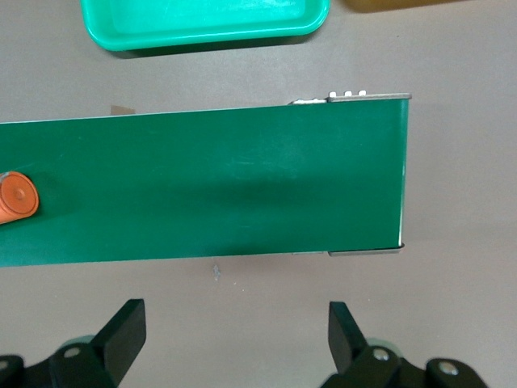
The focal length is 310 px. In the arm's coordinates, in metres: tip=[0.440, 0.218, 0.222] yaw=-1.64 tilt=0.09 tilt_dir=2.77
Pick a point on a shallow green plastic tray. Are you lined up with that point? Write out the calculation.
Shallow green plastic tray: at (119, 24)
Going straight down, the gripper lands at: (252, 223)
Offset right in the picture ≈ -0.147 m
Offset up in the picture ≈ 0.210 m
Picture right, in the arm's axes = (cos(yaw), sin(yaw)) = (cos(-1.64), sin(-1.64)) = (-0.069, -0.998)
Picture up, in the arm's axes = (-sin(yaw), cos(yaw)) = (0.998, -0.069)
Move = offset right × picture right + offset up × picture up = -0.147 × (-0.069, -0.998) + 0.210 × (0.998, -0.069) = (0.220, 0.132) m
New position = tip + move = (0.440, 0.218) + (0.220, 0.132) = (0.660, 0.350) m
Length of the move = √(0.220² + 0.132²) = 0.257 m
Lined up (within 0.02 m)? 0.257 ≥ 0.02, so no
